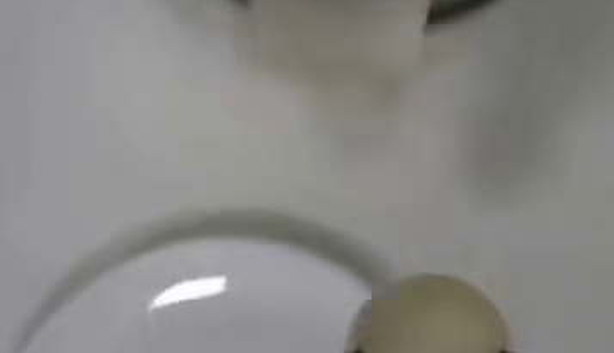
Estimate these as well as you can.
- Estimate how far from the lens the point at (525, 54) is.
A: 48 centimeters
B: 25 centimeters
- A
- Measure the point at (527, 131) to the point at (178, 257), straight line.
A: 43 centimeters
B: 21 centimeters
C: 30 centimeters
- C
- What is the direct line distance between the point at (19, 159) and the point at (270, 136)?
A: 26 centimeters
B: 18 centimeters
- B
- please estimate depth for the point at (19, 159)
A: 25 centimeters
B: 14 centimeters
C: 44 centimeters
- C
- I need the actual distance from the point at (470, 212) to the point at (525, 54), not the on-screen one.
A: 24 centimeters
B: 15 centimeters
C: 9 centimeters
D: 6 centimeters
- B
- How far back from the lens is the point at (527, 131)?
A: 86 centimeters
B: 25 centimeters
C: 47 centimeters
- C
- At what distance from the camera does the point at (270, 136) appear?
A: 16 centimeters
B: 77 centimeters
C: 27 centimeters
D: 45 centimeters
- D
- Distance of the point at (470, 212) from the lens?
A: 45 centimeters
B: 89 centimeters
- A
